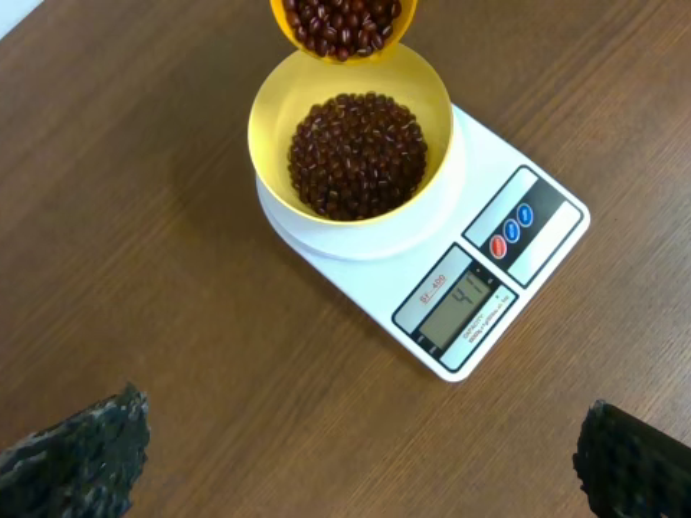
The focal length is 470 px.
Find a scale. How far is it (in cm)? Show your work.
Location: (445, 268)
Edges: (347, 295), (489, 131)
Size in the image = √((489 - 347)² + (295 - 131)²) = 217 px
Actual size ≈ 15.2 cm
Distance from the camera = focal length × actual size / size in the image = 470 × 15.2 / 217 = 32.9 cm
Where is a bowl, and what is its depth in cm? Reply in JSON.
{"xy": [304, 81], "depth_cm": 29.9}
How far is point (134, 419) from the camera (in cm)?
9.1
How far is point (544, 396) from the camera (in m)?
0.308
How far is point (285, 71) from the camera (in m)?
0.284
